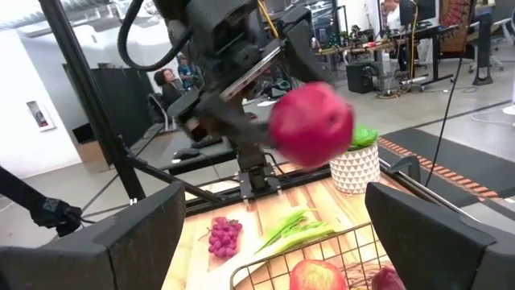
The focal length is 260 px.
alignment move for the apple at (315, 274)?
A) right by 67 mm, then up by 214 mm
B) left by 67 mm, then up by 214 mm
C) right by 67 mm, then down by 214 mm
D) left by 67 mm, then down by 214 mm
C
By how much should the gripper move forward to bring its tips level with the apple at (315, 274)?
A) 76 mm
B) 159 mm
B
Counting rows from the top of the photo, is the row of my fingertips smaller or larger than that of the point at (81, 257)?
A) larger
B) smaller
B
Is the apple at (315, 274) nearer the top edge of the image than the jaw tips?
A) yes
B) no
B
